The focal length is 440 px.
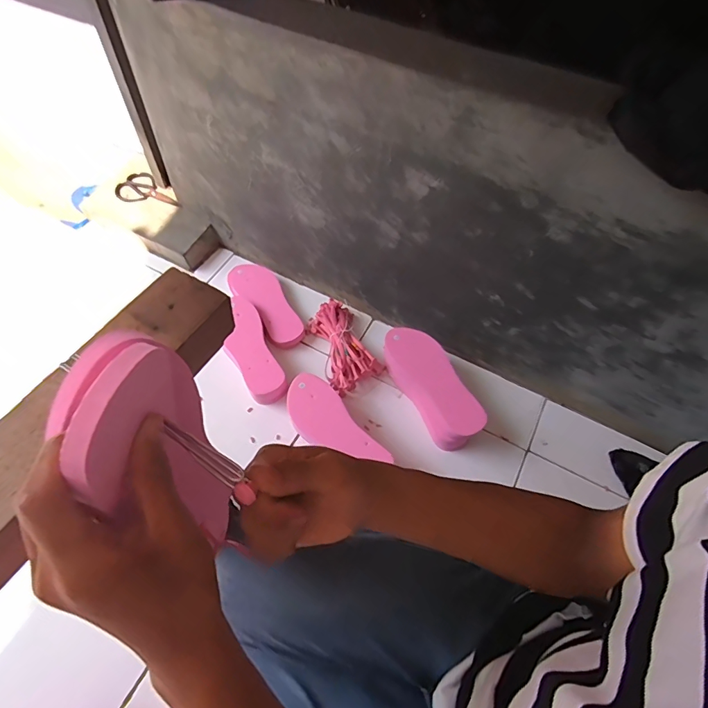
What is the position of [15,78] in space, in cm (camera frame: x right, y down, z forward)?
(-121.3, -98.7, 153.2)

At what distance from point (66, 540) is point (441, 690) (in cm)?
40.6

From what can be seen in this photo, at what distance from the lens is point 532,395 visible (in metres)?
0.890

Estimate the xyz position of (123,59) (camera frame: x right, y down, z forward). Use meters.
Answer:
(-0.433, -0.555, 0.808)

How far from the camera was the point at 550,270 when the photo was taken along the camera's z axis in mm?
680

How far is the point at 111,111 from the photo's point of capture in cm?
142.7

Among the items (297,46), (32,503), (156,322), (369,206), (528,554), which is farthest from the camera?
(369,206)

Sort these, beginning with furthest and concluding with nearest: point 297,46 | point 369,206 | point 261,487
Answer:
point 369,206
point 297,46
point 261,487

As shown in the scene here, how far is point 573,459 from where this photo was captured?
0.820 metres

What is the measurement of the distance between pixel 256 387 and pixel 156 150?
59.2 centimetres

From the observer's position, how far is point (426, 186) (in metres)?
0.679

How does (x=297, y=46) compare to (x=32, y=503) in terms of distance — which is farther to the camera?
(x=297, y=46)

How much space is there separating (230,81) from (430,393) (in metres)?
0.628

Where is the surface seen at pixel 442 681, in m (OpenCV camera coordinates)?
(0.087, 0.321, 0.440)

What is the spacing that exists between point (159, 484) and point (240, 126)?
2.385 feet

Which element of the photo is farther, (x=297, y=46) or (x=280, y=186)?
(x=280, y=186)

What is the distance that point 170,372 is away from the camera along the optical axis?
0.818 ft

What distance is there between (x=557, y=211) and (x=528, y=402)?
411mm

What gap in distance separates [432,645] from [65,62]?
2.001 metres

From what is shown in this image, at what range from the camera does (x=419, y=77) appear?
564 mm

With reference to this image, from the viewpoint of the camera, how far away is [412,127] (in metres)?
0.618

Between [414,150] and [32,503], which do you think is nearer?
[32,503]

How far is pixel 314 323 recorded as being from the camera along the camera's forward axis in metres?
0.950
